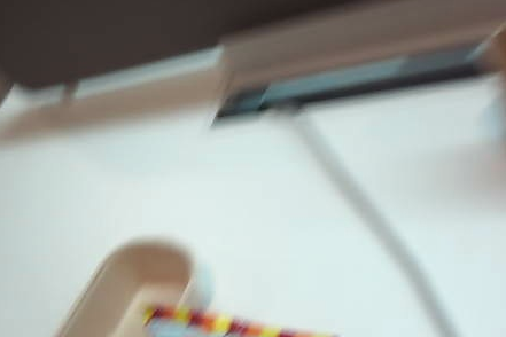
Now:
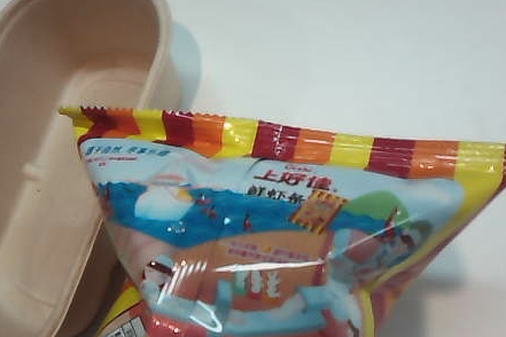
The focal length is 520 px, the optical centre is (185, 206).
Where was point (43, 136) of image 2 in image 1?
[119, 320]
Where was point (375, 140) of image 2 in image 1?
[281, 329]
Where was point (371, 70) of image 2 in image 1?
[302, 299]
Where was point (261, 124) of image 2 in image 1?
[234, 318]
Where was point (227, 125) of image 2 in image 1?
[219, 317]
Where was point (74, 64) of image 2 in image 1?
[143, 279]
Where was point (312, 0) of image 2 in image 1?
[276, 259]
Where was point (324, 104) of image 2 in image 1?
[278, 314]
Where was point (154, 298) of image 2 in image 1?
out of view
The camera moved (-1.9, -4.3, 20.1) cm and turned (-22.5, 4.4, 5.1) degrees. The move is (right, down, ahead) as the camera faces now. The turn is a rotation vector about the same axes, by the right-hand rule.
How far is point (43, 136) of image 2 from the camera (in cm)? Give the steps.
In image 1: (119, 320)
Lens distortion: small
Without the rotation = (119, 320) rotated by (22.5, -4.4, -5.1) degrees = (80, 121)
Shift in x = 80 - 43 = 37 px
Pixels from centre = 80 - 185 = -105 px
Depth = (focal length · move right - pixels from centre · move ahead) / shift = (520 · (-1.9) - (-105) · 20.1) / 37 = (-988 - (-2110.5)) / 37 = 1122.5 / 37 = 30.3 cm
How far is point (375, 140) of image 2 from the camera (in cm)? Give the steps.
In image 1: (281, 329)
Lens distortion: small
Without the rotation = (281, 329) rotated by (22.5, -4.4, -5.1) degrees = (240, 115)
Shift in x = 240 - 375 = -135 px
Pixels from centre = 240 - 185 = 55 px
Depth = (focal length · move right - pixels from centre · move ahead) / shift = (520 · (-1.9) - 55 · 20.1) / (-135) = (-988 - 1105.5) / (-135) = -2093.5 / (-135) = 15.5 cm
